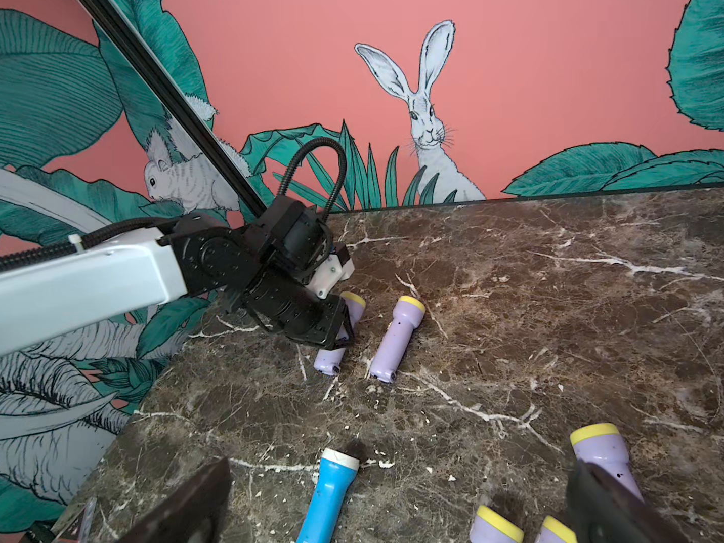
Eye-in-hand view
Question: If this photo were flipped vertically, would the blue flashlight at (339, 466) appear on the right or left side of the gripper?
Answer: left

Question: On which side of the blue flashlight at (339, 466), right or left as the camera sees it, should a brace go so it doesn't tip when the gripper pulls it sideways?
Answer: right

